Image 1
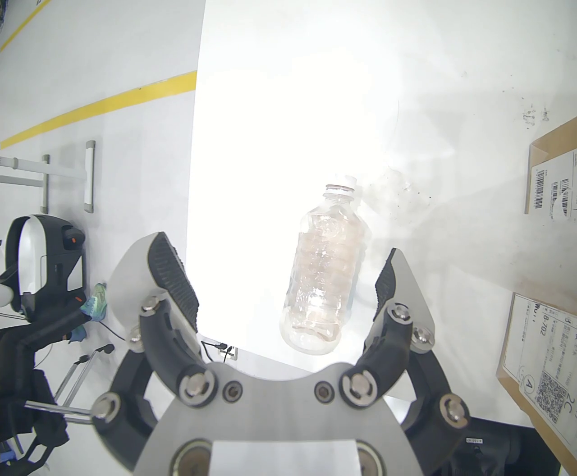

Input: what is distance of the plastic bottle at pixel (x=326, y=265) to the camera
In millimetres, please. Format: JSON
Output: {"value_mm": 212}
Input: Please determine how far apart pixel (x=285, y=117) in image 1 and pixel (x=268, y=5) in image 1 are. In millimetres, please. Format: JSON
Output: {"value_mm": 163}
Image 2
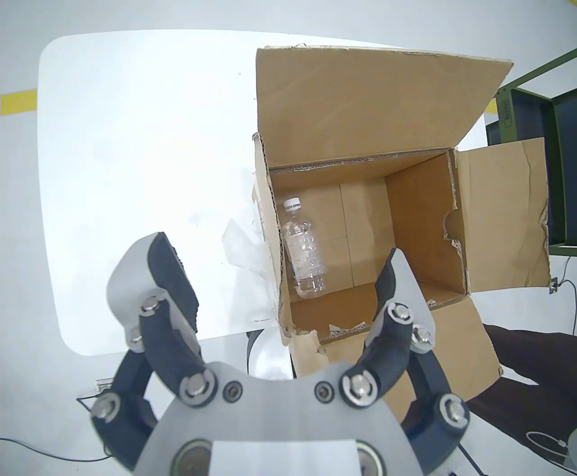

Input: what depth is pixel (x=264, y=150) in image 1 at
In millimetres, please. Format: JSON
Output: {"value_mm": 284}
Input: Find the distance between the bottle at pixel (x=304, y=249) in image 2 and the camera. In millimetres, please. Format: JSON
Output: {"value_mm": 389}
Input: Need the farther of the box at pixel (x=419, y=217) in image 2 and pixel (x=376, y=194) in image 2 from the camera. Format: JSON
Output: {"value": "pixel (x=376, y=194) in image 2"}
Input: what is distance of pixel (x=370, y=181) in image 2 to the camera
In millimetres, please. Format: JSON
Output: {"value_mm": 463}
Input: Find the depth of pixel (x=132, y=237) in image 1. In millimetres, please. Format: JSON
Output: {"value_mm": 1247}
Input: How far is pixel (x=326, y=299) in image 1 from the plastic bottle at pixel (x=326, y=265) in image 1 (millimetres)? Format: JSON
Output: {"value_mm": 34}
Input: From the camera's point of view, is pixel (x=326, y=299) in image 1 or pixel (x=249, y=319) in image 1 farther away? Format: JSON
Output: {"value": "pixel (x=249, y=319) in image 1"}
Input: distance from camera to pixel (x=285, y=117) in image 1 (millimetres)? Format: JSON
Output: {"value_mm": 271}
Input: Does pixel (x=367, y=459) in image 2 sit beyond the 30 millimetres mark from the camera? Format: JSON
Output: {"value": true}
